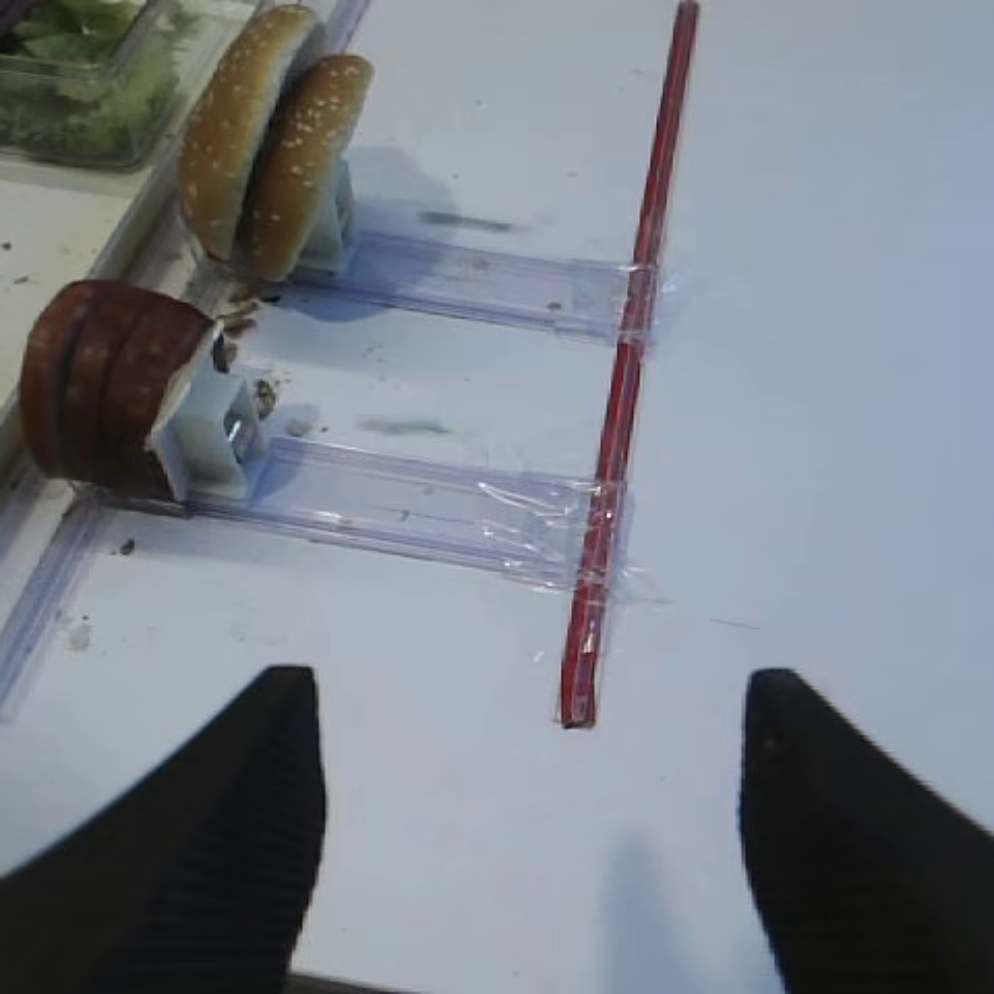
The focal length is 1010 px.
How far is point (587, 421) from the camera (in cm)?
36.4
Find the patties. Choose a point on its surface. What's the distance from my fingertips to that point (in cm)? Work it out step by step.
Where the fingertips would meet: pixel (531, 745), depth ≈ 11.9 cm
Patties: pixel (104, 386), depth ≈ 29.2 cm
Ahead = object depth - fingertip depth = 29.2 - 11.9 = 17.3 cm
Right of the fingertips ≈ -12.3 cm
Down from the fingertips ≈ -5.6 cm
Distance = √(ahead² + right² + down²) = √(17.3² + (-12.3)² + (-5.6)²) = 22.0 cm
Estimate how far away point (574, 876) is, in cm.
27.3
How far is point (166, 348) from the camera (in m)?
0.301
